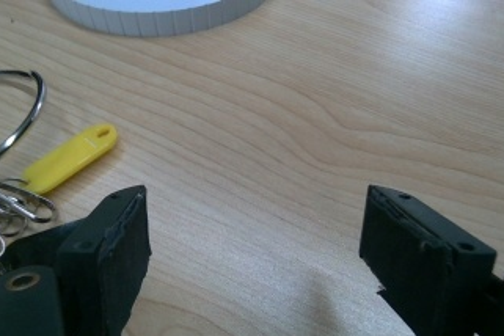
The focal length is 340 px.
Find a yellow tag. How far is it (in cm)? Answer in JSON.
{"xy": [73, 156], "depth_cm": 15.1}
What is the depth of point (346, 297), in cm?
12.5
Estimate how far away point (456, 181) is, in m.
0.15
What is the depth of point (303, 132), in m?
0.17
